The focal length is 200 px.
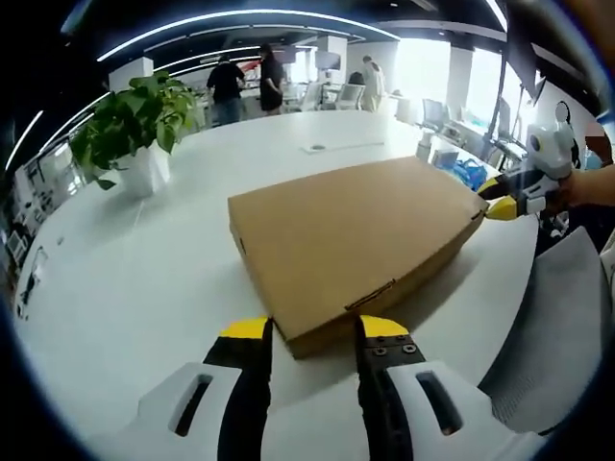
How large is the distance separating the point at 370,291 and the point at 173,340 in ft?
0.699

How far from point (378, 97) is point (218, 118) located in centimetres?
267.7

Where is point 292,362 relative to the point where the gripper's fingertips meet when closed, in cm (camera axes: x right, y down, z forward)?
(-1.8, 7.5, 3.5)

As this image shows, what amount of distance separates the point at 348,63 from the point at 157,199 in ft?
20.160

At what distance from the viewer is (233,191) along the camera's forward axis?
37.5 centimetres

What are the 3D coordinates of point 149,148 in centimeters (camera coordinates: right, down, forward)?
(-37.3, -18.2, 31.6)

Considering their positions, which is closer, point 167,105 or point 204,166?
point 167,105

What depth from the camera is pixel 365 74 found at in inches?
108.43

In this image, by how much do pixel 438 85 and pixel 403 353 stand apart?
538.4 cm

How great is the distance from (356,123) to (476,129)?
211.0 centimetres

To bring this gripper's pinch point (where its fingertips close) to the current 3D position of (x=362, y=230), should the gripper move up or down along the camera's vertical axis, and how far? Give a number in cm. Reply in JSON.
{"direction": "up", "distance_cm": 4.9}

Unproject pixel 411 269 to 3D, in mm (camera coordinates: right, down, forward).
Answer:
(68, 28, 129)

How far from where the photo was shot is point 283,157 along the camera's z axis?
0.497 meters

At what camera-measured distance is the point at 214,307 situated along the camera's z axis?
0.646ft

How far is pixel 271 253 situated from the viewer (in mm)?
138

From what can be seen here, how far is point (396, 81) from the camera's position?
379.6 cm

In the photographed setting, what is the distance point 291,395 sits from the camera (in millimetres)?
135

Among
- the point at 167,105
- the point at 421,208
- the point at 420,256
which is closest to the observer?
the point at 420,256

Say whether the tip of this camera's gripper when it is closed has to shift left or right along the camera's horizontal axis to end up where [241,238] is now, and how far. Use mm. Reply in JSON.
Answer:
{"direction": "left", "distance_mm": 54}

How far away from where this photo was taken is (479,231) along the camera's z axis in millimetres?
296

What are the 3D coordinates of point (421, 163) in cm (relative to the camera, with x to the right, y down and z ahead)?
(15.8, -9.7, 26.2)

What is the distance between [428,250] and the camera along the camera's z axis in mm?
142

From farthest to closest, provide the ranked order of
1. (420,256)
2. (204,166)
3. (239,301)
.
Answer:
(204,166)
(239,301)
(420,256)

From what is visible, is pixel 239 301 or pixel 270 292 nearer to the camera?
pixel 270 292

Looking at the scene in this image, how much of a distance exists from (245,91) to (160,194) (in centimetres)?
324.1

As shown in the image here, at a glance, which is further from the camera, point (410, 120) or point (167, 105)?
point (410, 120)

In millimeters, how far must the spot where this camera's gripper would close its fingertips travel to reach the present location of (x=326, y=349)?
81
